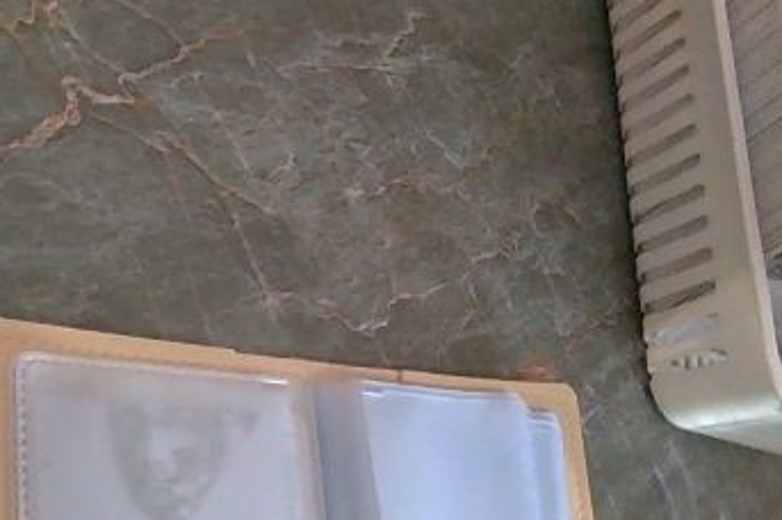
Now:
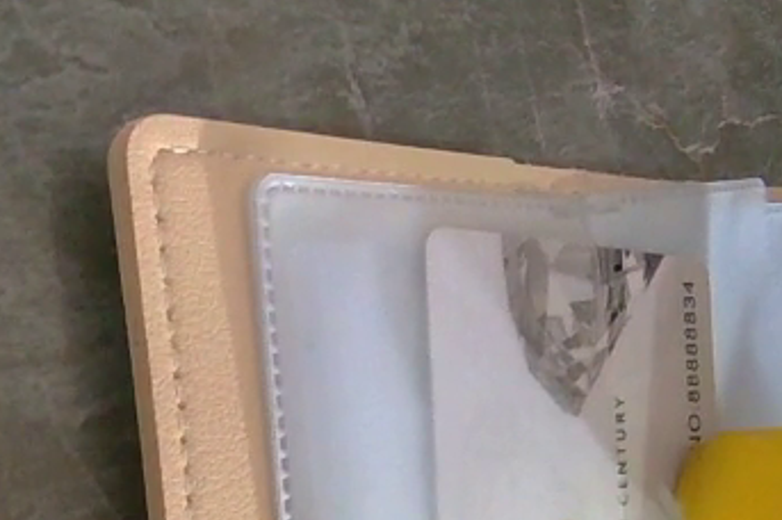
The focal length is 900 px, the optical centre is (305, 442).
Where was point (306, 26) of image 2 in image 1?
out of view
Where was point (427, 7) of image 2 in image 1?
[101, 271]
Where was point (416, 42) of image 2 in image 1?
[93, 299]
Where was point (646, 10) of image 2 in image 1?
[309, 229]
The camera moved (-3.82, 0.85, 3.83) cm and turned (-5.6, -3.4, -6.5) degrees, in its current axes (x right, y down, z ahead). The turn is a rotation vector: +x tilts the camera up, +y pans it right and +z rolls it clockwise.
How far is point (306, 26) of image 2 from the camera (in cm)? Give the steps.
Same point in image 1: out of view, so can't triangulate
Depth ≈ 10.6 cm
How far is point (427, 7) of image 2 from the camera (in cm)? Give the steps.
Same point in image 1: (101, 271)
Lens distortion: small
With the camera's turn undone = (101, 271) rotated by (5.6, 3.4, 6.5) degrees = (178, 161)
Disparity in x = 178 - 427 = -249 px
Pixels from centre = 178 - 305 = -127 px
Depth = (focal length × move right - pixels from centre × move ahead) / disparity = (900 × (-3.82) - (-127) × 3.83) / (-249) = (-3438 - (-486.41)) / (-249) = -2951.59 / (-249) = 11.9 cm
